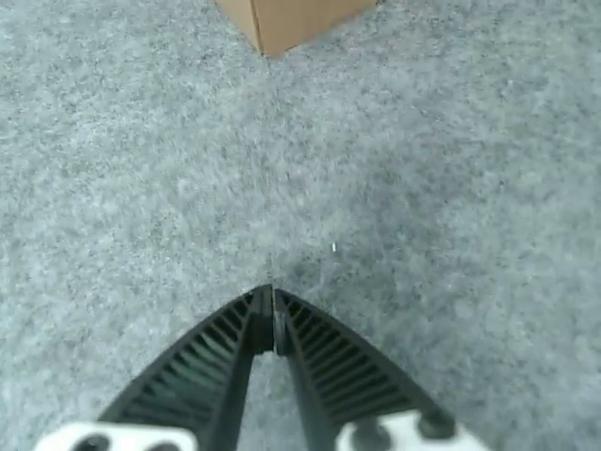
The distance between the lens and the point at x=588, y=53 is 20.4 centimetres.
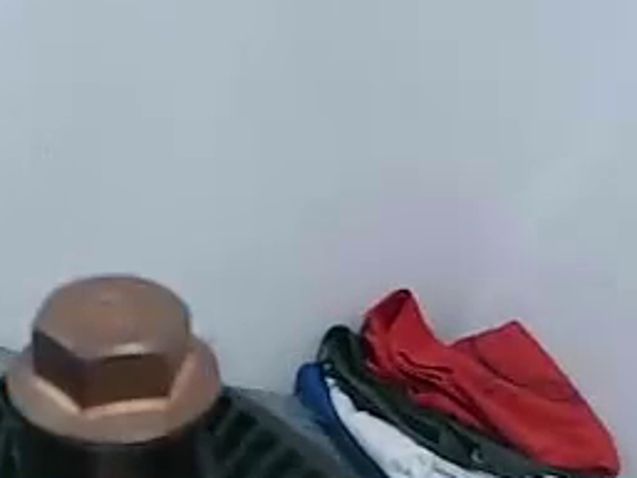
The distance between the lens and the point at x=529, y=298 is 88.9 centimetres.
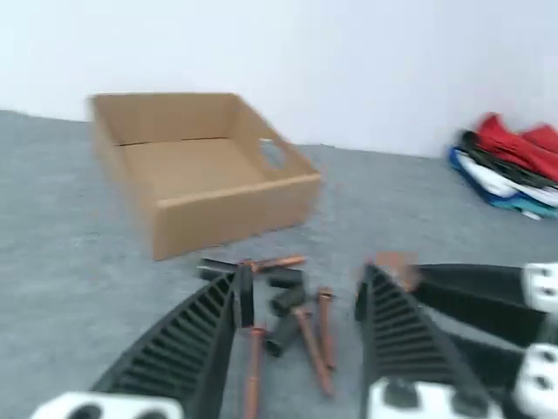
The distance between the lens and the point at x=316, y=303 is 37.3 centimetres.
